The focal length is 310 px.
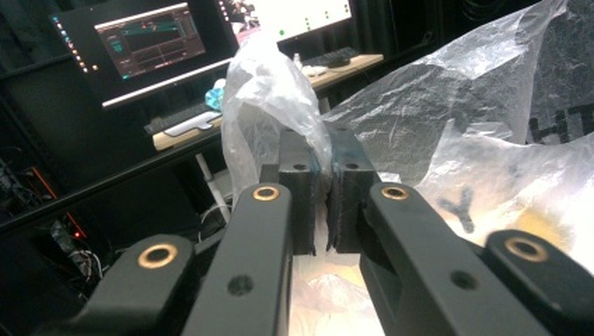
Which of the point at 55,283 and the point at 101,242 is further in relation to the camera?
the point at 101,242

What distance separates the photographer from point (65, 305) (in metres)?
1.16

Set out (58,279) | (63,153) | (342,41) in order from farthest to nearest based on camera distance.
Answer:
(342,41), (63,153), (58,279)

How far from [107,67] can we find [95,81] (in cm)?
7.1

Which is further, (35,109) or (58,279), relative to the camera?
(35,109)

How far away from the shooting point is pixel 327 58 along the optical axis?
144.8 cm

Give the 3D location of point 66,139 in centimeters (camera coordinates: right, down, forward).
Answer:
(-114.5, -14.6, 149.4)

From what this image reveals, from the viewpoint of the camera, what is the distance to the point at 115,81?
4.016 ft

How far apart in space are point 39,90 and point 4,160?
35.8 cm

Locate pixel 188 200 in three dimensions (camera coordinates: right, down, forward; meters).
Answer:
(-0.575, 0.170, 1.598)

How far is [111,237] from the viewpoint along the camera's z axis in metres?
1.68

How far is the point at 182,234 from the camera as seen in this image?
1.70 metres

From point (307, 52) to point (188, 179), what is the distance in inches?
42.88

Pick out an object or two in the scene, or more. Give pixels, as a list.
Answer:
- handle [269,91]

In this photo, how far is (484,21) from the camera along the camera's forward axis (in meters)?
1.19

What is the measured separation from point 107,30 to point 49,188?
0.85 m

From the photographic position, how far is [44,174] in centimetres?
147.5

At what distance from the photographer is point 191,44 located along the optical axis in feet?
4.37
